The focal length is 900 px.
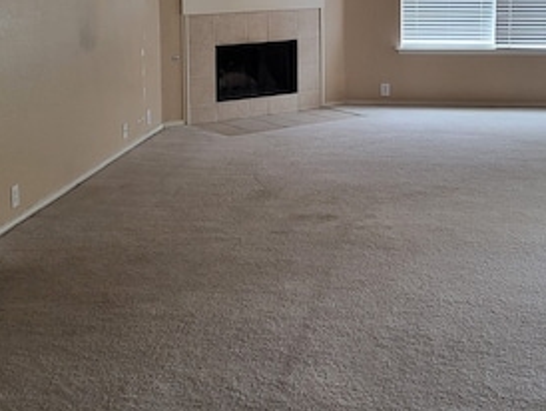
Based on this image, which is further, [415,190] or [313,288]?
[415,190]

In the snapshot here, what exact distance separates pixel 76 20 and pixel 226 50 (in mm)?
2319

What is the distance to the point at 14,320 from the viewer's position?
3.74m

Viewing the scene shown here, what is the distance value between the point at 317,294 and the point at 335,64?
5113 millimetres

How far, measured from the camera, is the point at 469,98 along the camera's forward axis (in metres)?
8.64

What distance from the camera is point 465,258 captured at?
4326 mm

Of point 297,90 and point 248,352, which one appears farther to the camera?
point 297,90

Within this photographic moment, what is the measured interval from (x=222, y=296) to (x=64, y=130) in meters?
2.10

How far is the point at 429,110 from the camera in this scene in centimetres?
839

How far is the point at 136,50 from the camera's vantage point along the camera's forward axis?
6.78 meters

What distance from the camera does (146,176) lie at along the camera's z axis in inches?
235

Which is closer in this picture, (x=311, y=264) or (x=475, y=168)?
(x=311, y=264)

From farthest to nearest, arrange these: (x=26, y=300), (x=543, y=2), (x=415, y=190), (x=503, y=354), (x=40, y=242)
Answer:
1. (x=543, y=2)
2. (x=415, y=190)
3. (x=40, y=242)
4. (x=26, y=300)
5. (x=503, y=354)

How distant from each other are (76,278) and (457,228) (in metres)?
1.97

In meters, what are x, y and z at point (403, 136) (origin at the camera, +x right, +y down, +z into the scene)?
(1.05, -0.55, 7.16)

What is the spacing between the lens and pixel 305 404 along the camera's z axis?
3.01 metres

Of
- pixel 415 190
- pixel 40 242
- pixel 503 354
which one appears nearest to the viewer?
pixel 503 354

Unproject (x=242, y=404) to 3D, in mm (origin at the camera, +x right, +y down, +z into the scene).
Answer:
(-97, 637, 3025)

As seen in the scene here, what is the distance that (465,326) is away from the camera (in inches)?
141

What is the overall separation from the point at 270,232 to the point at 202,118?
3.15m

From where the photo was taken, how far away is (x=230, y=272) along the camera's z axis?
166 inches

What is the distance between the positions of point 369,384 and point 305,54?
5.60 meters

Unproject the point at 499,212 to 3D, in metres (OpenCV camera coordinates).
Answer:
(1.27, 0.04, 5.05)
